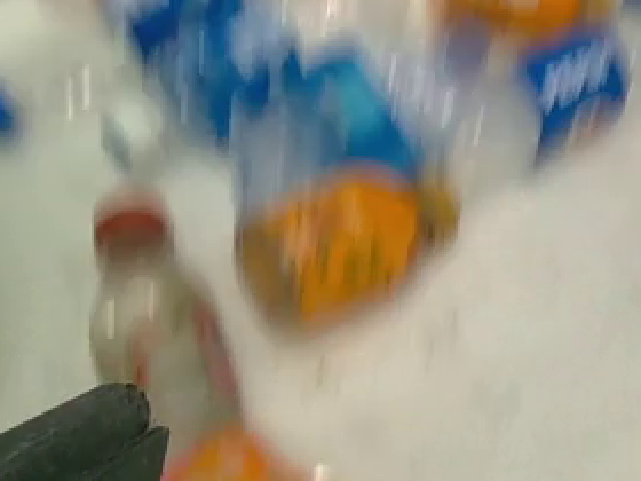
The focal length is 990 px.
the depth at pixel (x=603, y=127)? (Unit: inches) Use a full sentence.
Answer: Seen from the camera, pixel (x=603, y=127) lies at a depth of 25 in.
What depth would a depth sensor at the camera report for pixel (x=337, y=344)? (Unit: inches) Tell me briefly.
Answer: Pixel (x=337, y=344) lies at roughly 21 in from the camera.
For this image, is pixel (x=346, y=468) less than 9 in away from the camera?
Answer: no
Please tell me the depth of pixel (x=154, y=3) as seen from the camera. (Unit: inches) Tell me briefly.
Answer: Pixel (x=154, y=3) lies at roughly 23 in from the camera.
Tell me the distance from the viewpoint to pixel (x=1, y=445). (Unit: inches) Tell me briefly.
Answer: The distance from the camera to pixel (x=1, y=445) is 5 in.
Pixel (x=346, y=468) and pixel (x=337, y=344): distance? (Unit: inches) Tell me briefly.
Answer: Pixel (x=346, y=468) and pixel (x=337, y=344) sit about 3 in from each other.
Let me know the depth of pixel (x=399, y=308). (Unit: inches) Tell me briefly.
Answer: The picture puts pixel (x=399, y=308) at a depth of 21 in.
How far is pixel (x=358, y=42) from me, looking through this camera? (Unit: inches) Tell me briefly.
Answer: Pixel (x=358, y=42) appears at a camera distance of 26 in.
